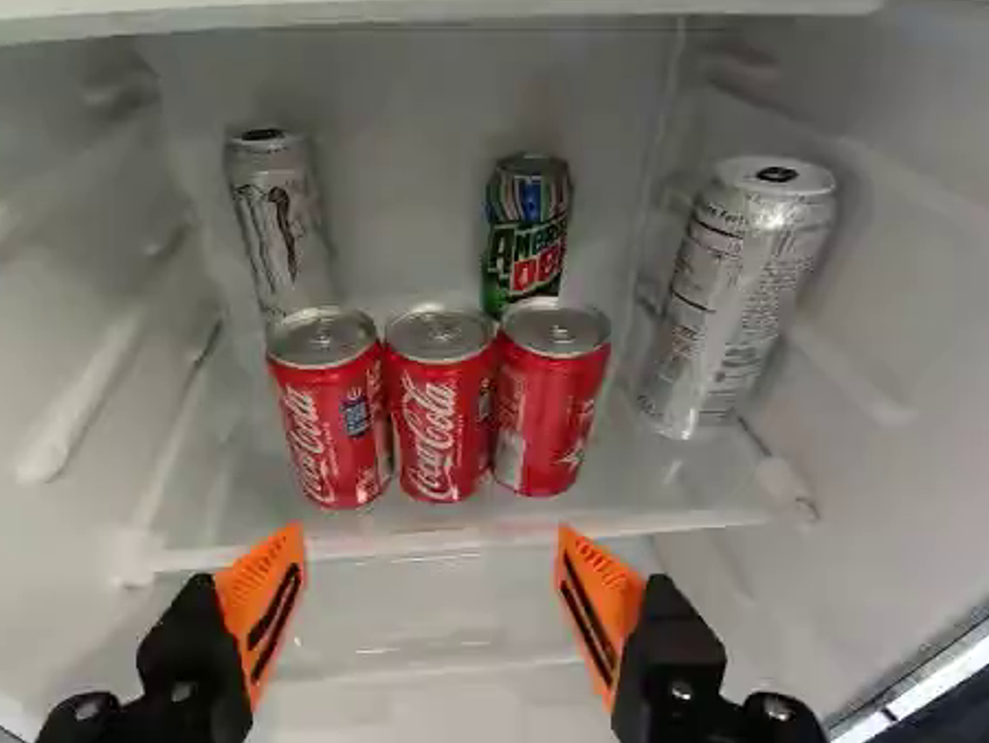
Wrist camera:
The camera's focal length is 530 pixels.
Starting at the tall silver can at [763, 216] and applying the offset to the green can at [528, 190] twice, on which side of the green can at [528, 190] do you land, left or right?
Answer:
left
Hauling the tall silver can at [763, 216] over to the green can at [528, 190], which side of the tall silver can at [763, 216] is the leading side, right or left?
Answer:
left
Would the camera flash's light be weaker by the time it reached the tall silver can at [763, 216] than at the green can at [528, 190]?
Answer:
no
